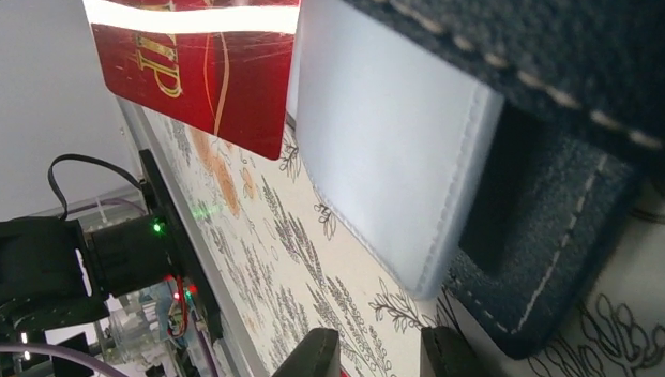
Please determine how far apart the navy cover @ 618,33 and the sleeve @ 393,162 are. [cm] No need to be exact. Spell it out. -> three centimetres
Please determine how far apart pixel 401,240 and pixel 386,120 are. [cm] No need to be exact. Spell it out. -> two centimetres
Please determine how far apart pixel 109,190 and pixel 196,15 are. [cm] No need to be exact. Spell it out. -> seventy-three centimetres
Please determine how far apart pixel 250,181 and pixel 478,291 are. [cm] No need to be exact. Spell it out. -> thirteen centimetres
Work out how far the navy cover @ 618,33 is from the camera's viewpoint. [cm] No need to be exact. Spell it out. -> three centimetres
